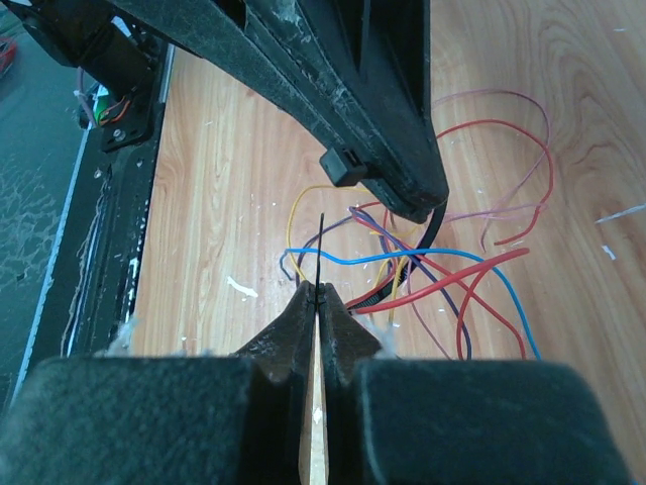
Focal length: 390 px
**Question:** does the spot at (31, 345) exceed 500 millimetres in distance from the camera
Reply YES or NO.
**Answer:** NO

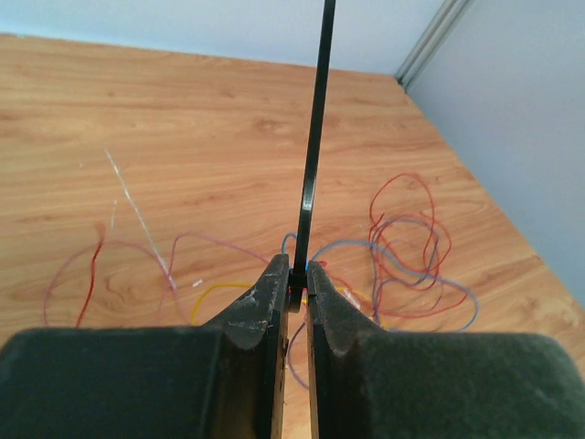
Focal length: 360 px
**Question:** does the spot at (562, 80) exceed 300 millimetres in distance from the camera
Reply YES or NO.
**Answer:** YES

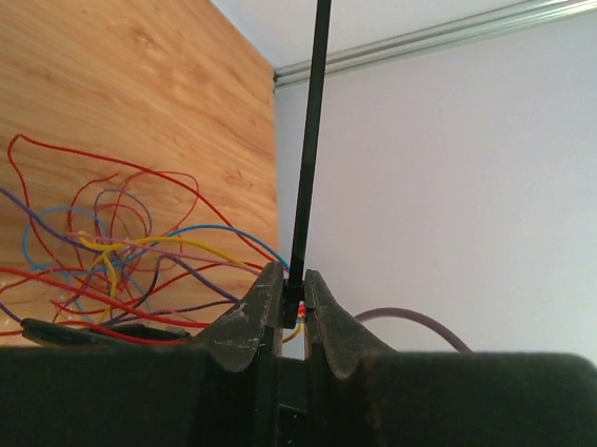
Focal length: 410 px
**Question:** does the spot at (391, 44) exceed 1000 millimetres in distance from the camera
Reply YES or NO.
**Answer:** NO

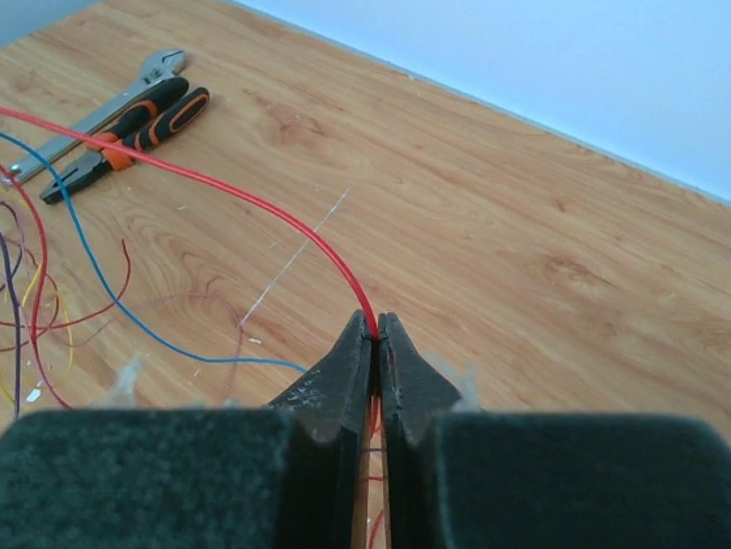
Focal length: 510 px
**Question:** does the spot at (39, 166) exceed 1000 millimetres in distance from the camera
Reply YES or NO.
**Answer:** NO

